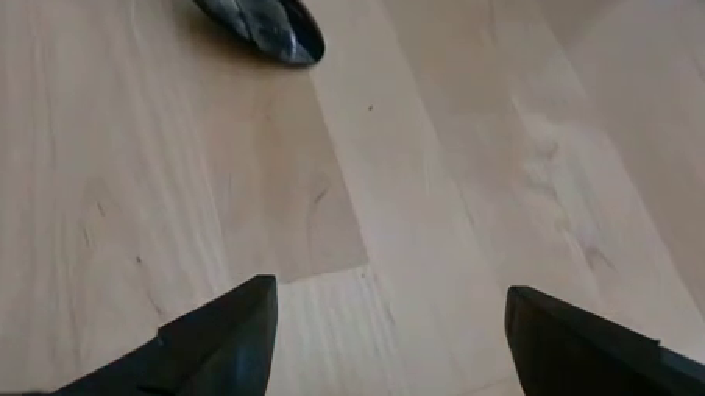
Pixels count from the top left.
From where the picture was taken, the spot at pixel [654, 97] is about 26.7 cm away.
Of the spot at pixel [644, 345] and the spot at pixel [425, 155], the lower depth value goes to the spot at pixel [644, 345].
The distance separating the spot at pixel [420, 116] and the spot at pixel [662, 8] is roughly 20.2 cm.
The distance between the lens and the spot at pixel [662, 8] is 30.7 cm.
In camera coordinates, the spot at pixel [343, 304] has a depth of 16.7 cm.
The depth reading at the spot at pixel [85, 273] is 14.8 cm.
